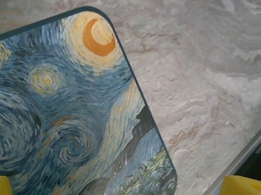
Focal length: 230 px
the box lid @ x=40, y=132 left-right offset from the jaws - left: 3.2 cm
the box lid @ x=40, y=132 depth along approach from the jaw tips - 1.6 cm
